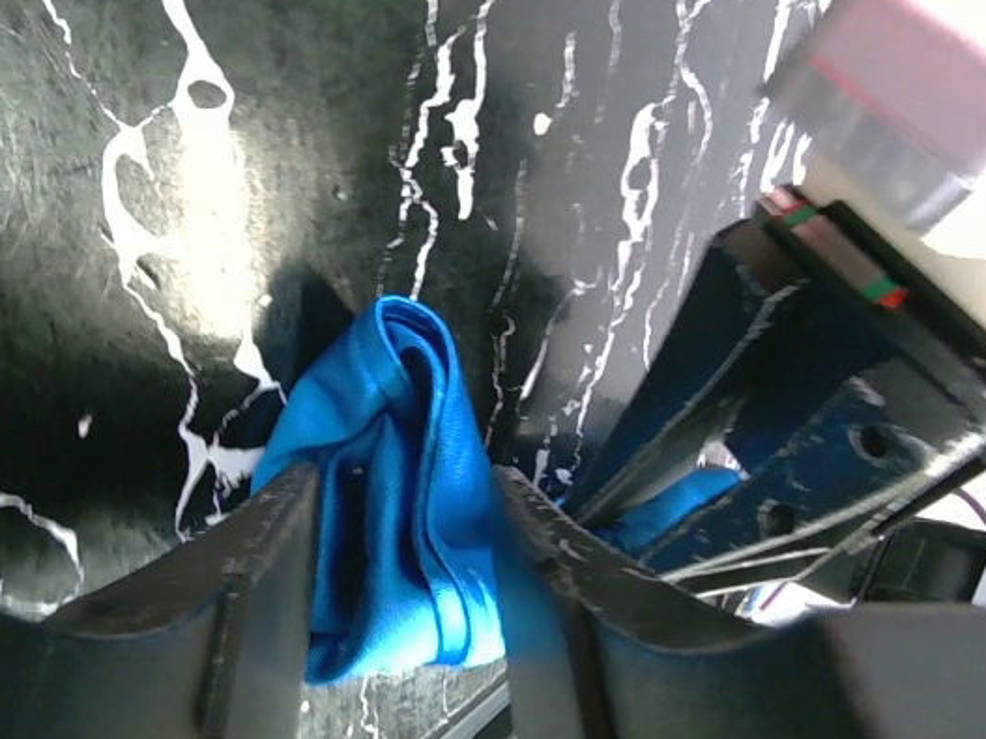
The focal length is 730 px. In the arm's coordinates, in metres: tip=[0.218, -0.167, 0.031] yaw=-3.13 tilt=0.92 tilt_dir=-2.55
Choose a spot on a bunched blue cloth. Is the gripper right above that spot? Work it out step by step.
Bunched blue cloth: at (397, 436)
Spot straight below the gripper: (405, 479)
Offset right in the image ≈ 0.003 m
Offset up in the image ≈ 0.007 m
Image right, in the arm's axes = (cos(yaw), sin(yaw)) = (cos(-3.13), sin(-3.13)) = (-1.000, -0.012)
Image up, in the arm's axes = (-sin(yaw), cos(yaw)) = (0.012, -1.000)
Move = offset right · image right + offset up · image up = 0.003 · (-1.000, -0.012) + 0.007 · (0.012, -1.000) = (-0.003, -0.007) m
Goal = tip + move = (0.218, -0.167) + (-0.003, -0.007) = (0.215, -0.174) m
Length of the move = √((-0.003)² + (-0.007)²) = 0.008 m
Lined up (within 0.02 m)? 0.008 < 0.02, so yes
